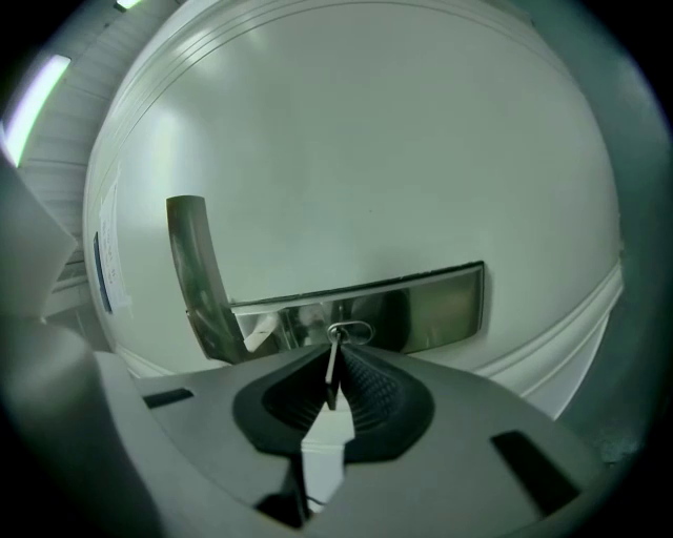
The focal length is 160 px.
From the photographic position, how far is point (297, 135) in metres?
0.11

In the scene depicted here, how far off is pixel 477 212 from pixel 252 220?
0.20 meters

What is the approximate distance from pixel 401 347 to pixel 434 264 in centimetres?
7.8

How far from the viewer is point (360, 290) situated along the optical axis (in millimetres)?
125

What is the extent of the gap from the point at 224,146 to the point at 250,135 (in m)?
0.03

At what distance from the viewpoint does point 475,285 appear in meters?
0.11

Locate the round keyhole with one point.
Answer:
(351, 332)

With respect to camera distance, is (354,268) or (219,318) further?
(354,268)

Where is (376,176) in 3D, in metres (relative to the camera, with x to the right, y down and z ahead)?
(0.031, -0.072, 0.112)

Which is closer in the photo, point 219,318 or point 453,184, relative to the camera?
point 219,318

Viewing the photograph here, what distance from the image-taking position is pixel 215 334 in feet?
0.25

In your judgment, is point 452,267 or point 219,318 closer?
point 219,318

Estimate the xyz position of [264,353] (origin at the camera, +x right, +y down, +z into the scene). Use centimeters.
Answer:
(-6.5, 7.6, 12.4)

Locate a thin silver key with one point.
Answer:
(330, 369)

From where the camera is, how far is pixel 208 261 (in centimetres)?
8.1

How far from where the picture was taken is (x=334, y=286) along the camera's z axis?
0.13 meters

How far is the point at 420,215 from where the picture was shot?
0.12 m

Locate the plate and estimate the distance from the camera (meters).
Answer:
(432, 304), 0.118 meters

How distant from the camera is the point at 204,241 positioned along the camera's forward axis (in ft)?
0.26

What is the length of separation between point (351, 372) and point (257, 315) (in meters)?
0.09
